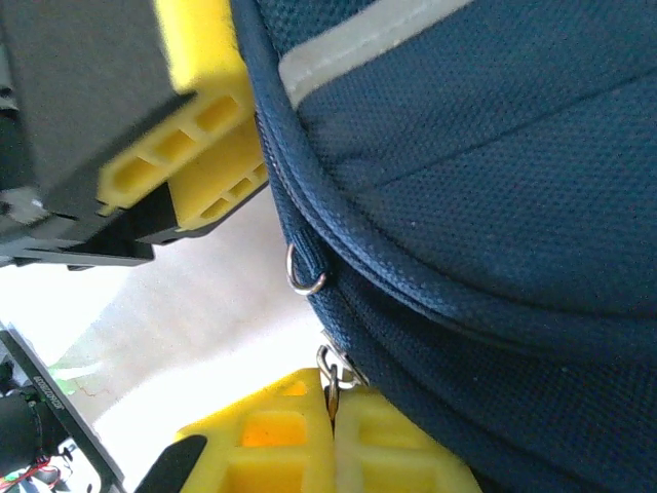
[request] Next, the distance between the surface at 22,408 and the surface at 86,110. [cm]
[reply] 36.0 cm
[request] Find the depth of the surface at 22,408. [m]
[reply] 0.329 m
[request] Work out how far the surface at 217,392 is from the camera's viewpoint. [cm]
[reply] 26.4 cm
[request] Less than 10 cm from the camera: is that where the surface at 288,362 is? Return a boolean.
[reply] false
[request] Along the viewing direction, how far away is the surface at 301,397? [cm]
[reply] 7.7 cm
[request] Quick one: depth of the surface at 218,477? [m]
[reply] 0.056 m
